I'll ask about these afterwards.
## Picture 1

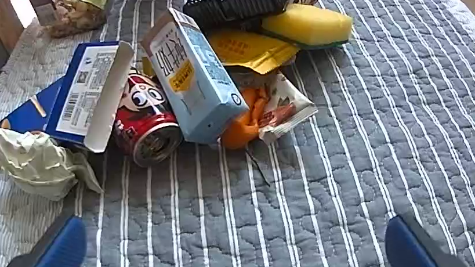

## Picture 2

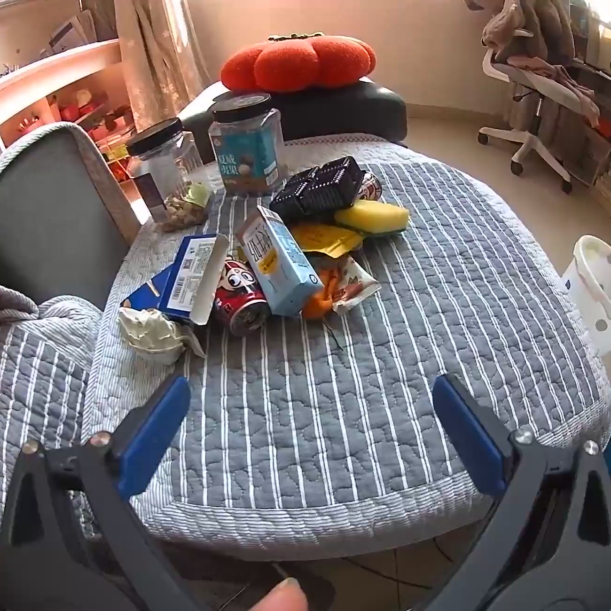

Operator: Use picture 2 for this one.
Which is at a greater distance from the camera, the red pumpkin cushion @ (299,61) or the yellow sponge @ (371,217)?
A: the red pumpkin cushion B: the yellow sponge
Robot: A
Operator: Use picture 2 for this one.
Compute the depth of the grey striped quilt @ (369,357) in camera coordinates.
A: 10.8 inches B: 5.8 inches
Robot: A
